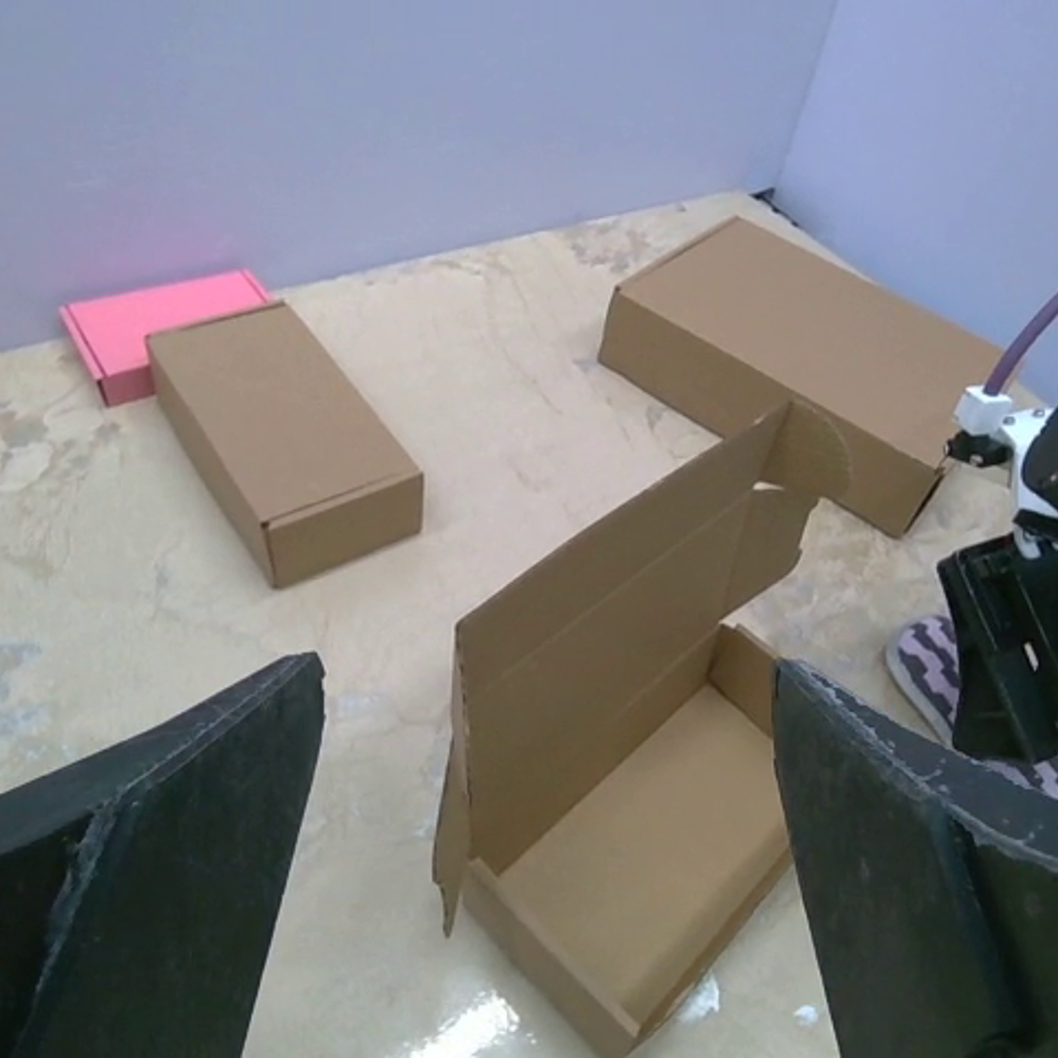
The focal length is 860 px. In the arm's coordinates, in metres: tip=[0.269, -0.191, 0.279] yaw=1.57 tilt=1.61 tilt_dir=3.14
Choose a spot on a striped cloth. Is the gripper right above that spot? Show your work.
Striped cloth: at (922, 655)
Spot straight below the gripper: below the picture
Offset right in the picture ≈ 0.238 m
Offset up in the picture ≈ 0.205 m
Picture right, in the arm's axes = (cos(yaw), sin(yaw)) = (cos(1.57), sin(1.57)) = (0.001, 1.000)
Picture up, in the arm's axes = (-sin(yaw), cos(yaw)) = (-1.000, 0.001)
Move = offset right * picture right + offset up * picture up = 0.238 * (0.001, 1.000) + 0.205 * (-1.000, 0.001) = (-0.205, 0.238) m
Goal = tip + move = (0.269, -0.191) + (-0.205, 0.238) = (0.064, 0.047) m
Length of the move = sqrt((-0.205)^2 + 0.238^2) = 0.314 m
Lined up (within 0.02 m)? 0.314 >= 0.02, so no
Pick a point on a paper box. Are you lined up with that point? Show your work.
Paper box: at (609, 832)
Spot straight below the gripper: below the picture
Offset right in the picture ≈ 0.056 m
Offset up in the picture ≈ 0.098 m
Picture right, in the arm's axes = (cos(yaw), sin(yaw)) = (cos(1.57), sin(1.57)) = (0.001, 1.000)
Picture up, in the arm's axes = (-sin(yaw), cos(yaw)) = (-1.000, 0.001)
Move = offset right * picture right + offset up * picture up = 0.056 * (0.001, 1.000) + 0.098 * (-1.000, 0.001) = (-0.098, 0.056) m
Goal = tip + move = (0.269, -0.191) + (-0.098, 0.056) = (0.171, -0.135) m
Length of the move = sqrt((-0.098)^2 + 0.056^2) = 0.113 m
Lined up (within 0.02 m)? 0.113 >= 0.02, so no
